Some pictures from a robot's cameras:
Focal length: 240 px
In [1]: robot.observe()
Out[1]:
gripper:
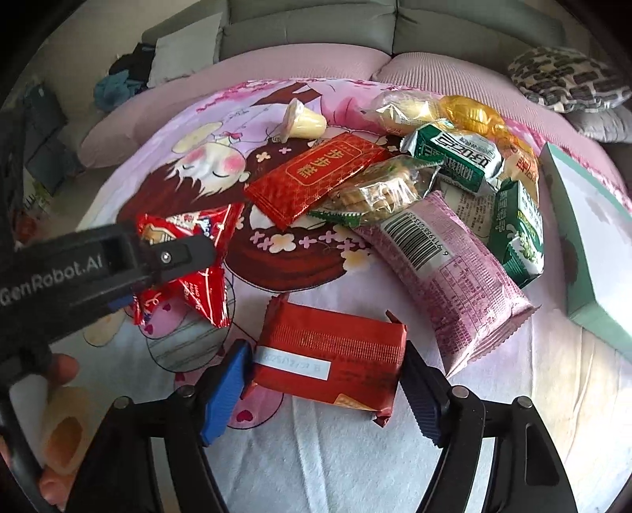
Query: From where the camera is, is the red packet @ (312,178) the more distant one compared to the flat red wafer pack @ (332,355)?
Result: Yes.
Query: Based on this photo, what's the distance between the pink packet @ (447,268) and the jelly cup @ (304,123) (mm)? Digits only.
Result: 174
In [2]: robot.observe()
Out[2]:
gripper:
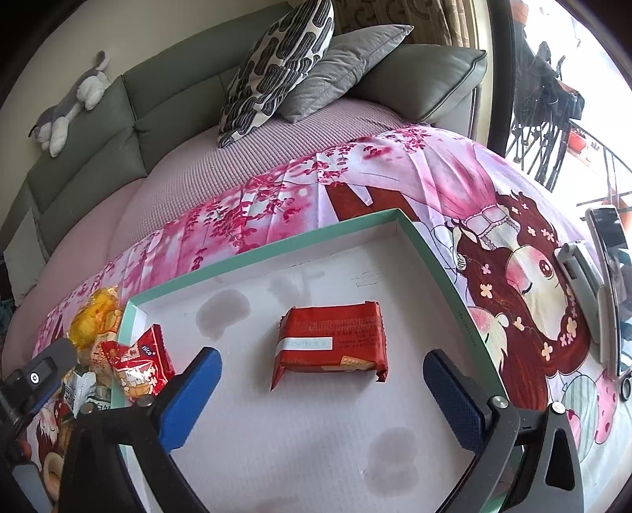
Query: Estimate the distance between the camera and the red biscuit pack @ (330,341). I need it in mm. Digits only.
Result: 142
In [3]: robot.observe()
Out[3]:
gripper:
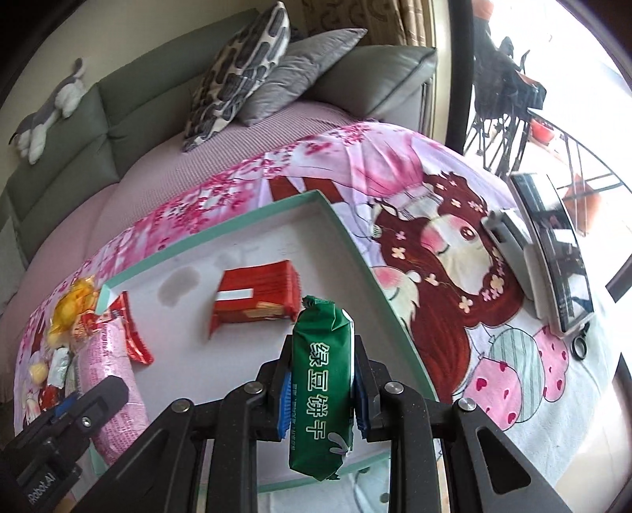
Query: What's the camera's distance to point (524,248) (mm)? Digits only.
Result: 161
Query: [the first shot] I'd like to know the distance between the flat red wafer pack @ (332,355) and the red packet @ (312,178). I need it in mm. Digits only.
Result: 128
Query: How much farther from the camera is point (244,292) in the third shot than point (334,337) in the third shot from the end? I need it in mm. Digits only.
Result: 77
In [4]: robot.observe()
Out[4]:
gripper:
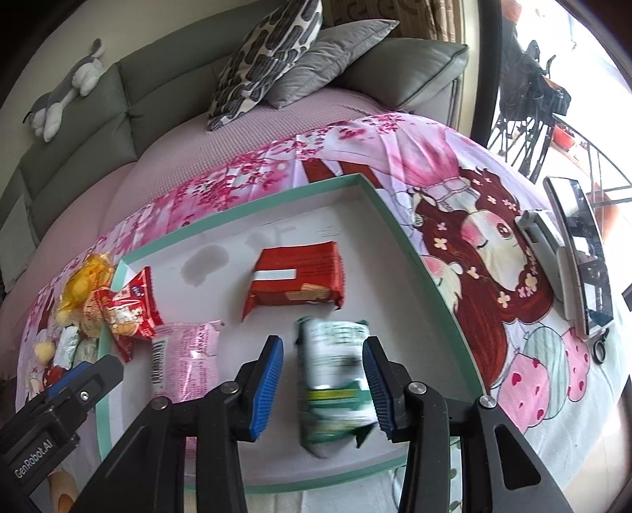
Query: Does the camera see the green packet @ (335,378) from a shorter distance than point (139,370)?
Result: Yes.
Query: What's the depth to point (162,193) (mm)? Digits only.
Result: 352
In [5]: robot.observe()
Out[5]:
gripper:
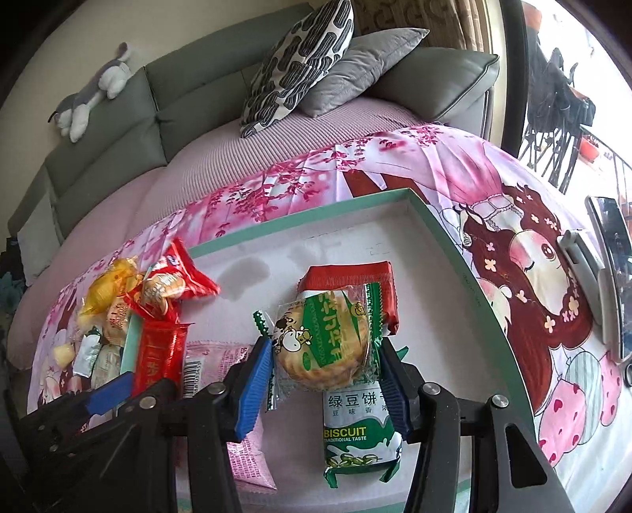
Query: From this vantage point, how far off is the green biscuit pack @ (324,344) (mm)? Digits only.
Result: 109
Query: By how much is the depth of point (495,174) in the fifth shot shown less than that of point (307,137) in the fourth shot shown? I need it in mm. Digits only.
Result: 106
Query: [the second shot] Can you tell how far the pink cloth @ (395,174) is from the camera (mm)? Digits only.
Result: 274
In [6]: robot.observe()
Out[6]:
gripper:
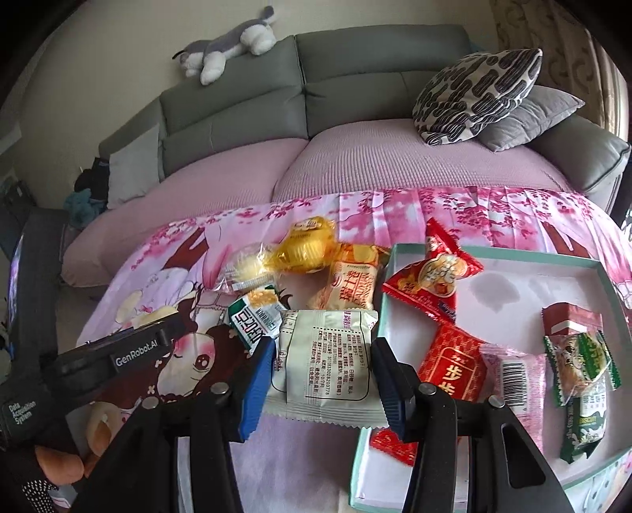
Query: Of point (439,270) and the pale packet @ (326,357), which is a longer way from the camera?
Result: point (439,270)
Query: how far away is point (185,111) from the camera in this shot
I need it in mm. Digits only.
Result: 842
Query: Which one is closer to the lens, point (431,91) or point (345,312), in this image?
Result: point (345,312)
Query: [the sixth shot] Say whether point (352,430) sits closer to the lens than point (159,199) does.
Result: Yes.
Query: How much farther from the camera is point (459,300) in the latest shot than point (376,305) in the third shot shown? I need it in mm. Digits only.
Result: 28
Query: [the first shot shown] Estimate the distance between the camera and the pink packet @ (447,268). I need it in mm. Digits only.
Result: 101
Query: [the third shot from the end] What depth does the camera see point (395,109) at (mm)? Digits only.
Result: 412
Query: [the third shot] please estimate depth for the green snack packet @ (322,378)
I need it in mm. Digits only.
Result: 86
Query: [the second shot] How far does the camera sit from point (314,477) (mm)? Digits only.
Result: 114
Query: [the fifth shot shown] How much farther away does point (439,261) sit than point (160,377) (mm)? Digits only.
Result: 40
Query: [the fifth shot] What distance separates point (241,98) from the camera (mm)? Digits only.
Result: 673
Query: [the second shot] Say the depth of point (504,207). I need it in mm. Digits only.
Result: 205
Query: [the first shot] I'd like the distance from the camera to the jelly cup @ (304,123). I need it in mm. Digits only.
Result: 185
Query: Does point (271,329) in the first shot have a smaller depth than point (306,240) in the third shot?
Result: Yes.
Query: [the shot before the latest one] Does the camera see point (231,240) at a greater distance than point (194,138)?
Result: No.
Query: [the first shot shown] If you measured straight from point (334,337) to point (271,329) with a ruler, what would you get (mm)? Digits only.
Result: 28
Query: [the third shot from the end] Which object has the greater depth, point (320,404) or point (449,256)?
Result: point (449,256)
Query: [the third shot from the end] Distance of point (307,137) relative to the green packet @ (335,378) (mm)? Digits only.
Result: 365
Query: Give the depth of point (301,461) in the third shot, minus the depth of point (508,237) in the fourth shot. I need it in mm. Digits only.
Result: -113
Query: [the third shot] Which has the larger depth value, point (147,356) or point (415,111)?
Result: point (415,111)
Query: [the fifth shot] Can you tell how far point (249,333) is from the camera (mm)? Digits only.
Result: 183
